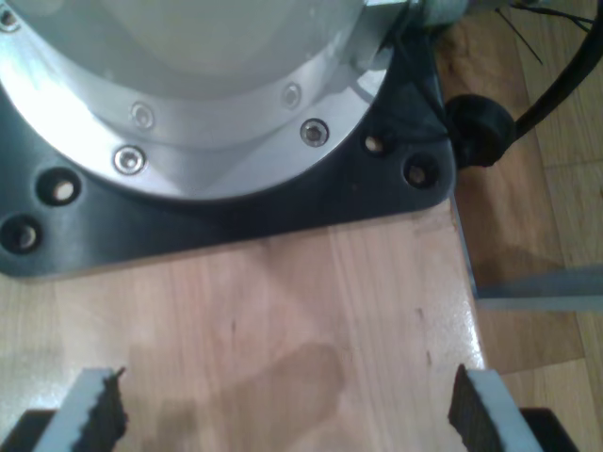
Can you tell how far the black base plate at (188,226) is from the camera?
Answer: Depth: 16 cm.
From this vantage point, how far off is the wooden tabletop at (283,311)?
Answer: 18 cm from the camera.
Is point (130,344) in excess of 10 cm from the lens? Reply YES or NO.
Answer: YES.
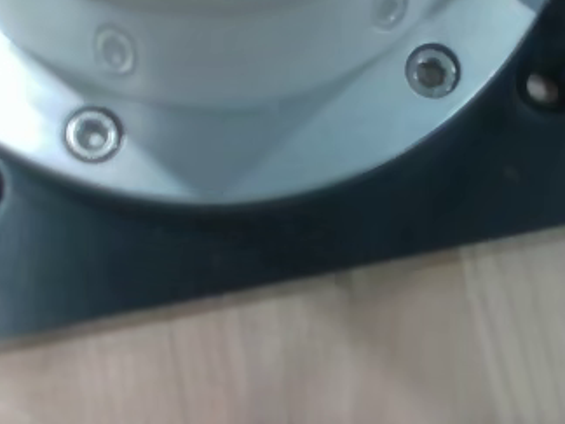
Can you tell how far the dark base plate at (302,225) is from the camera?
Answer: Depth: 16 cm.
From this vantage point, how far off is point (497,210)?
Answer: 18 cm from the camera.
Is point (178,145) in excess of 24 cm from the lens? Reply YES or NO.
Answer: NO.
